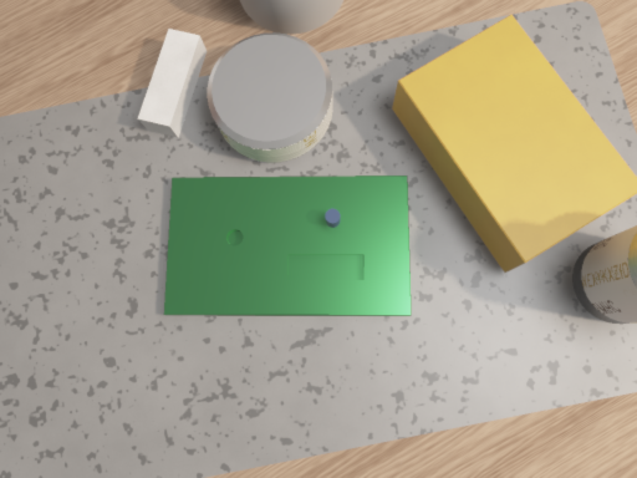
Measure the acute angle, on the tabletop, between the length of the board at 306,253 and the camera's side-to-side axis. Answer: 0 deg
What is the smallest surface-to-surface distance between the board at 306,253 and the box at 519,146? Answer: 2.0 centimetres
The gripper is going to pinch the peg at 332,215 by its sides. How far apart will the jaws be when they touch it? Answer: 1.0 centimetres
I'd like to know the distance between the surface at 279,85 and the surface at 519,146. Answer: 16.0 centimetres
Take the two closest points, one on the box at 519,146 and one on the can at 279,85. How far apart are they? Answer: 4.3 centimetres
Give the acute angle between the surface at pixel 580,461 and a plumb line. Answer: 90 deg
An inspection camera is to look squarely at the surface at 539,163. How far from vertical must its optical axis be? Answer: 0 deg
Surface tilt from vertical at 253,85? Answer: 90 deg
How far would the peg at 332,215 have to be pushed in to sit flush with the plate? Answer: 1.3 centimetres
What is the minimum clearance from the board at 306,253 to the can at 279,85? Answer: 1.1 centimetres
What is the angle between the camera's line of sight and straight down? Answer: 12 deg
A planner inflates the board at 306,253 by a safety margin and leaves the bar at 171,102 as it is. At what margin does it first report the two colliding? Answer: 3.2 centimetres
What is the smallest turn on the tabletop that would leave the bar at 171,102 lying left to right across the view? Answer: 75 deg
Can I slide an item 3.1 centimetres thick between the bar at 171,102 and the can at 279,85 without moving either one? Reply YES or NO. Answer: NO
